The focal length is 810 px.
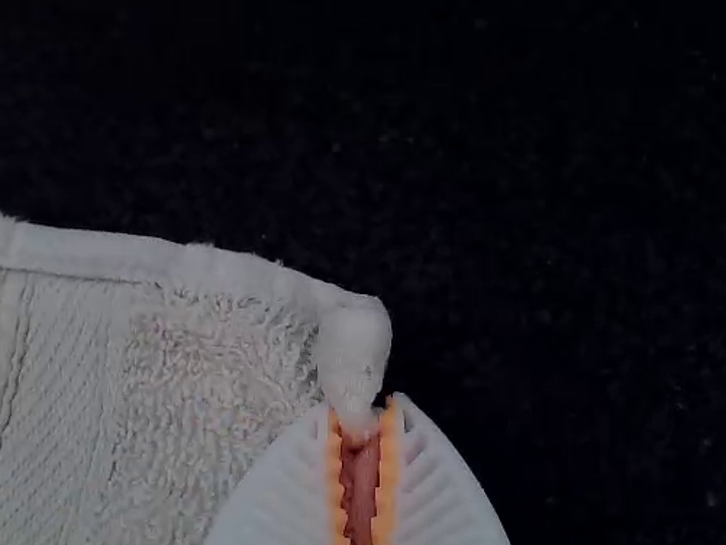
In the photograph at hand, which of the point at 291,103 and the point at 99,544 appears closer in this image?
the point at 99,544

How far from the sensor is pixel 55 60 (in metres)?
0.167

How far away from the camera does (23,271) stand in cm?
14.7

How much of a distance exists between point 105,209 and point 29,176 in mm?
22

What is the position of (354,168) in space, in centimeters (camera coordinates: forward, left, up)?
(15.0, 0.2, 1.9)

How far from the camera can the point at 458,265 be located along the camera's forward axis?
0.142 meters

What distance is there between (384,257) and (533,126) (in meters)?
0.039

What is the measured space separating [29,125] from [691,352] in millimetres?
143

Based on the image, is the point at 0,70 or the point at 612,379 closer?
the point at 612,379

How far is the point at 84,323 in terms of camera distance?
143 millimetres

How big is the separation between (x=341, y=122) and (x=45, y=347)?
0.072 meters

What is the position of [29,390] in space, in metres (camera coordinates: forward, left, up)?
(0.138, 0.063, -0.022)

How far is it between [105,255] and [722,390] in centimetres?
11.7

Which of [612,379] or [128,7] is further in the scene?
[128,7]

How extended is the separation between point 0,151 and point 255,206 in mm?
63

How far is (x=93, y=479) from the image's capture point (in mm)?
131

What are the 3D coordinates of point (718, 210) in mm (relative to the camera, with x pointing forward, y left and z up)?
(140, -69, 12)

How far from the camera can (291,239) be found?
0.482 ft

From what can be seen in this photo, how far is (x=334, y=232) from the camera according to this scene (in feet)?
0.481

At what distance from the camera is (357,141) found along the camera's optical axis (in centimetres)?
15.2

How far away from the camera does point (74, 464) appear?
13.2 cm
